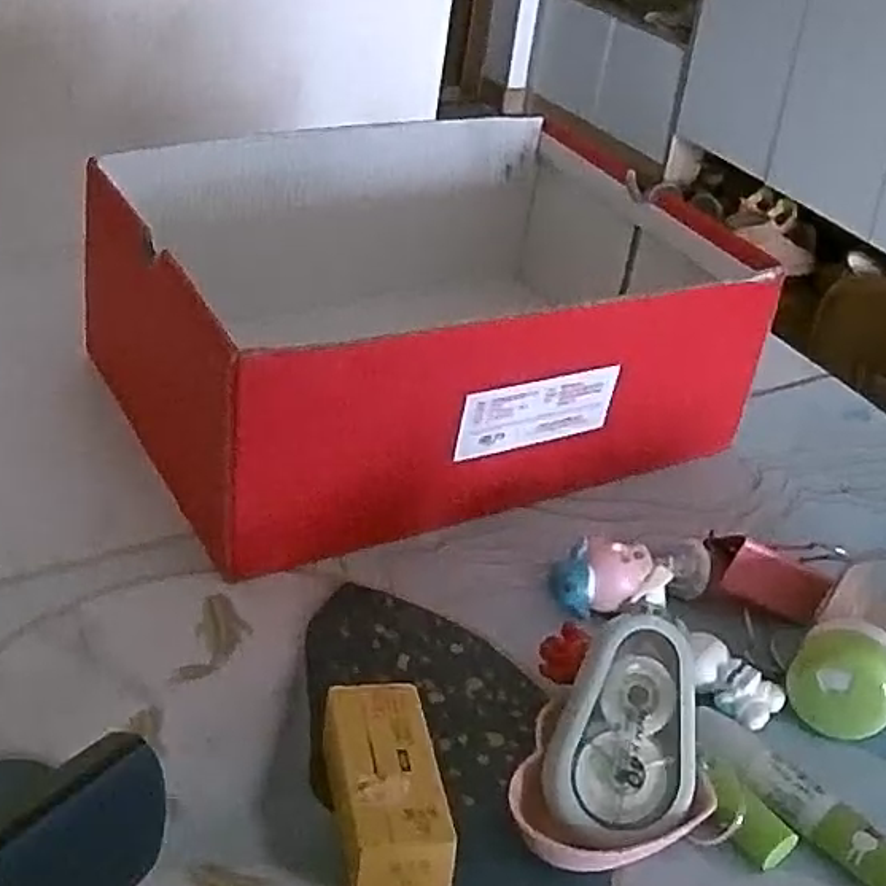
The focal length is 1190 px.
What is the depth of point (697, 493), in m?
0.592
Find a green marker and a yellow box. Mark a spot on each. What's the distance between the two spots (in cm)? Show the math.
Green marker: at (858, 856), depth ≈ 39.3 cm
Yellow box: at (388, 796), depth ≈ 36.4 cm
Gap across the image ≈ 16.3 cm
Depth gap = 39.3 - 36.4 = 2.9 cm
Straight-line distance = √(gap across the image² + depth gap²) = √(16.3² + 2.9²) = 16.6 cm
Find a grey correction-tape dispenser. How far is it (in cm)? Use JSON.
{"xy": [619, 737], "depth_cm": 39.6}
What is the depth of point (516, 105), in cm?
340.9
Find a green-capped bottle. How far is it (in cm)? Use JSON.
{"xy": [858, 657], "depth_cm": 44.1}
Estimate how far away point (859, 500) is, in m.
0.615
